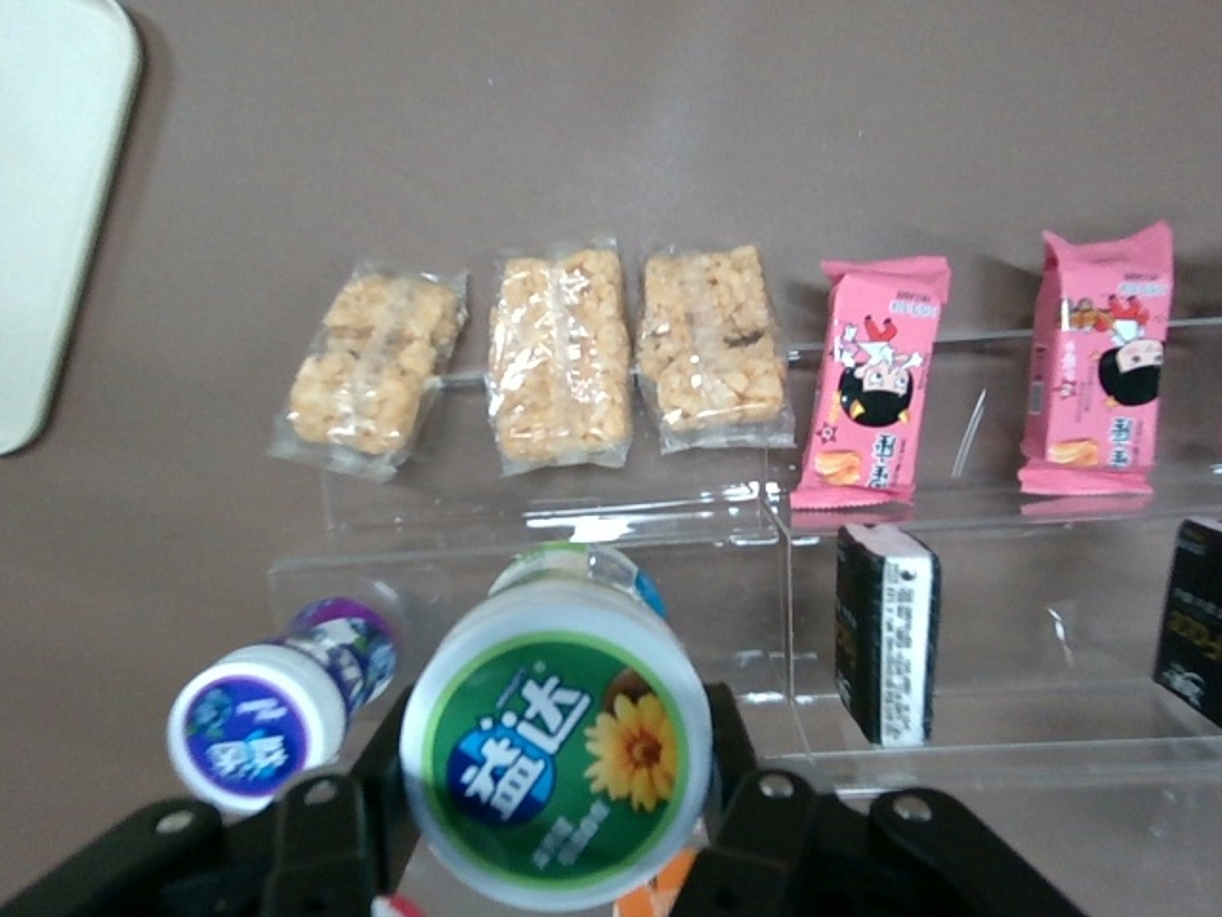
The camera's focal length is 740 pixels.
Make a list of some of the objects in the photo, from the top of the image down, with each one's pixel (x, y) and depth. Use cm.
1. white plastic tray: [69, 69]; 39.7 cm
2. pink snack packet: [1102, 310]; 32.3 cm
3. wrapped rice cracker bar: [713, 358]; 35.3 cm
4. wrapped rice cracker bar: [558, 375]; 36.2 cm
5. wrapped rice cracker bar: [363, 390]; 35.5 cm
6. pink snack packet: [862, 449]; 33.6 cm
7. black small box: [888, 581]; 26.4 cm
8. clear acrylic display stand: [1053, 610]; 40.1 cm

